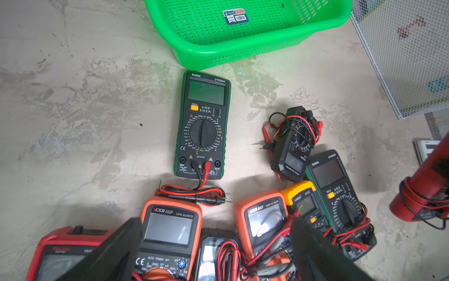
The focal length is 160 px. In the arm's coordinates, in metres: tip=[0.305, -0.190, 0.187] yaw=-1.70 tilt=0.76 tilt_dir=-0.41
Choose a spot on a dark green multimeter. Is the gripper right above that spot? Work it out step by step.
Dark green multimeter: pixel (203, 126)
Going straight down, the gripper lands at: (194, 200)
Error right in the picture ≈ 0.010 m
Error up in the picture ≈ 0.104 m
Picture right, in the arm's axes = (cos(yaw), sin(yaw)) = (cos(-1.70), sin(-1.70)) = (-0.129, -0.992)
Picture up, in the arm's axes = (-sin(yaw), cos(yaw)) = (0.992, -0.129)
Move = error right * picture right + error up * picture up = 0.010 * (-0.129, -0.992) + 0.104 * (0.992, -0.129) = (0.102, -0.023) m
New position = tip + move = (0.305, -0.190) + (0.102, -0.023) = (0.407, -0.213) m
Length of the move = sqrt(0.102^2 + (-0.023)^2) = 0.105 m
Lined up (within 0.02 m)? 0.105 >= 0.02, so no
